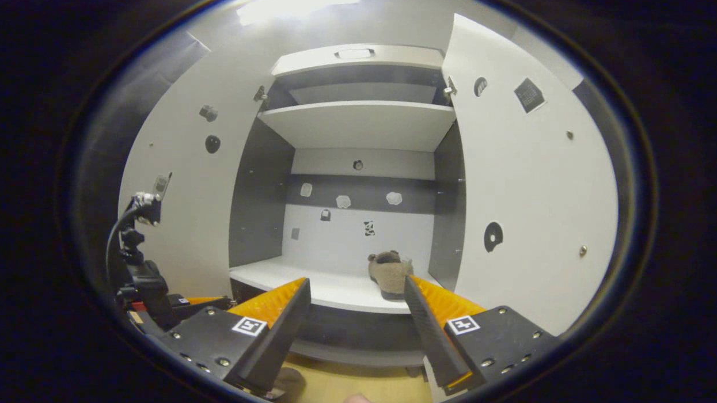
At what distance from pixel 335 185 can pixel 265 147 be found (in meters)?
0.260

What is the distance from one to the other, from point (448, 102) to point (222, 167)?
20.31 inches

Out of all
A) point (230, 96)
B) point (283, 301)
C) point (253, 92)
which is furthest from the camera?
point (253, 92)

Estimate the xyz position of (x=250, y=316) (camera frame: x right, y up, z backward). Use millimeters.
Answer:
(-62, -75, -72)

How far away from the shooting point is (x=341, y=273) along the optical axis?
19.20 inches

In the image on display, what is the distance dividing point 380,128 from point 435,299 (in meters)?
0.461

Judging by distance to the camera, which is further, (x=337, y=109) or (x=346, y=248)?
(x=346, y=248)

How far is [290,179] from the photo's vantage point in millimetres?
615

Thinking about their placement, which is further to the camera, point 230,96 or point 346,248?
point 346,248

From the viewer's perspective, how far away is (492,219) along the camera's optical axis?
185mm

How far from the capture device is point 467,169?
0.869ft

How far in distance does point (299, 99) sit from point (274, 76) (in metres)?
0.160

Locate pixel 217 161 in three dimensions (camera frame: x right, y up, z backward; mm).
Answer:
(-279, 91, -279)

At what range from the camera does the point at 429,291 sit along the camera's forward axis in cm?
11.2

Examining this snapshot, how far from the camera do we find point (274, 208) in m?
0.539

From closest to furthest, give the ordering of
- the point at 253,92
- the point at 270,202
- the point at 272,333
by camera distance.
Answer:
the point at 272,333 → the point at 253,92 → the point at 270,202

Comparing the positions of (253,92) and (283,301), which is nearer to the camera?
(283,301)

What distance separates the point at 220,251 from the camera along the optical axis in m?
0.302

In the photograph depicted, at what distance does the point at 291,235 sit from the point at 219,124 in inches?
17.82

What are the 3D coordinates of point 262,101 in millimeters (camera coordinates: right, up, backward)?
(-252, 302, -375)

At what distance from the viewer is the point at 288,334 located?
7.7 cm

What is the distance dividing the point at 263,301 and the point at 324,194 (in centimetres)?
51.7

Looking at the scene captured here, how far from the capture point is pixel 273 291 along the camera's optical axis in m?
0.110
